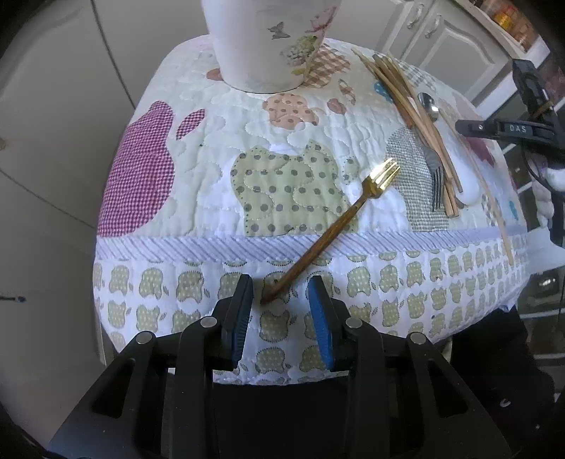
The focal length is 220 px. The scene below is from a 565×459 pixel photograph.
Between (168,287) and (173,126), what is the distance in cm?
13.0

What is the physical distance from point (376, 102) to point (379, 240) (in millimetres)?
159

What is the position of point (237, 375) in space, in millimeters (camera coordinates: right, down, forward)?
(-25, 88, 110)

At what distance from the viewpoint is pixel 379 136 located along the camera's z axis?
0.175 m

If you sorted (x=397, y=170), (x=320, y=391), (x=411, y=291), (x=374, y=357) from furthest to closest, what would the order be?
1. (x=397, y=170)
2. (x=411, y=291)
3. (x=320, y=391)
4. (x=374, y=357)

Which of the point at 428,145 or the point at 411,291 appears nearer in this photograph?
the point at 411,291

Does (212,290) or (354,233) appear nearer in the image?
(212,290)

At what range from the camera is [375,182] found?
0.152 m

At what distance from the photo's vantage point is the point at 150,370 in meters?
0.052

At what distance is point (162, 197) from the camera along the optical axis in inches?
5.33

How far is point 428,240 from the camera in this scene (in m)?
0.151

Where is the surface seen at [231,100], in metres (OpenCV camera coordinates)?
(-0.043, -0.118, 0.167)

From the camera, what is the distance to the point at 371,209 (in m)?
0.150

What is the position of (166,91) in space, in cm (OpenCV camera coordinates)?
(-11.4, -14.1, 16.5)

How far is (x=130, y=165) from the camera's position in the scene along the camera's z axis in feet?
0.458

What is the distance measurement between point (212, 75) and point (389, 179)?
200 millimetres

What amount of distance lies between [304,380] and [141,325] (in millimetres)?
110

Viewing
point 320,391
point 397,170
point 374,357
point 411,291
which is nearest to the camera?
point 374,357

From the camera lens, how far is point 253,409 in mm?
106

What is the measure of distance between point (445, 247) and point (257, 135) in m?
0.187

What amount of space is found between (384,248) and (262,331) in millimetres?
100

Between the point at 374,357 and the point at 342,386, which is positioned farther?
the point at 342,386

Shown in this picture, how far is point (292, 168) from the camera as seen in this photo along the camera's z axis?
0.498ft
